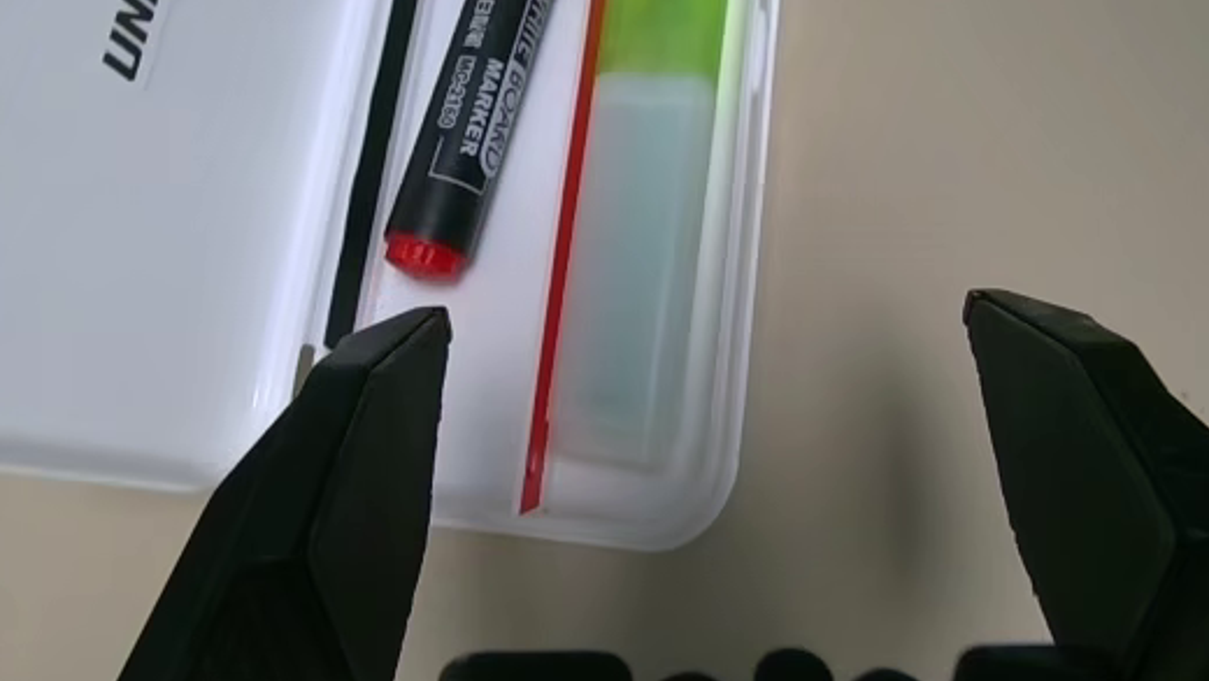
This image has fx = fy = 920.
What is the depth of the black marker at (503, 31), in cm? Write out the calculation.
Actual size ~ 1.8 cm
Edges: (460, 17), (537, 43)
Size in the image = sqrt((537 - 460)**2 + (43 - 17)**2) = 81 px
Distance from the camera = focal length * actual size / size in the image = 920 * 1.8 / 81 = 20.4 cm
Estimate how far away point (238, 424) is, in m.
0.181
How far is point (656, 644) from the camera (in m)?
0.172
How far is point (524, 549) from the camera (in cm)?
18.0
